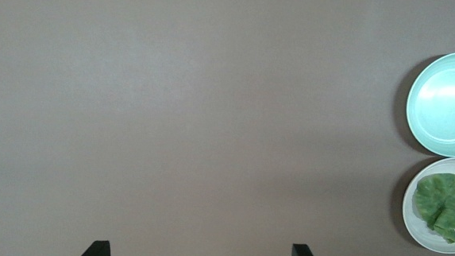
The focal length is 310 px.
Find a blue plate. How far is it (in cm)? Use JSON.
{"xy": [439, 101], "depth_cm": 59.0}
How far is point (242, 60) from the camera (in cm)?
60.8
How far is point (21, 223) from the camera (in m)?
0.68
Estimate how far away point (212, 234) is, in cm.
65.9
